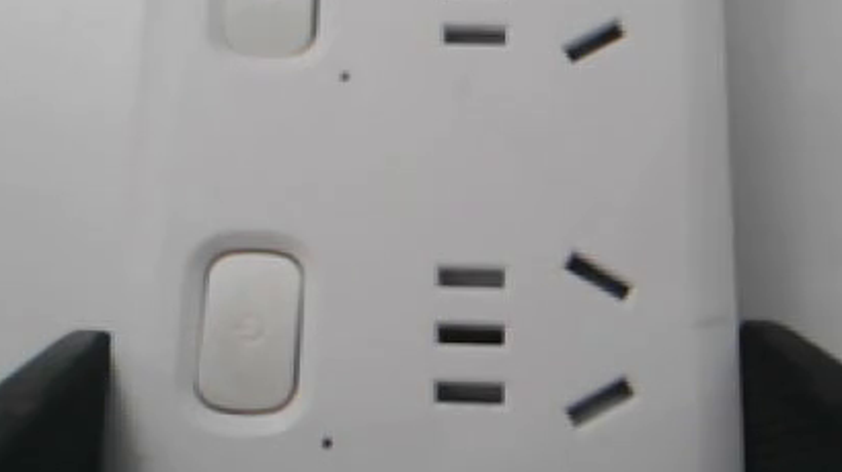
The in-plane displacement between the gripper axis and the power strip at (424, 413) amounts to 0.001 meters left and 0.014 meters up.
